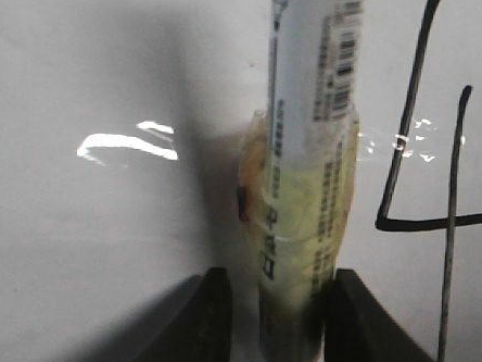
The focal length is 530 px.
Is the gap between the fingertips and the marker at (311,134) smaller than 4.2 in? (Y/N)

Y

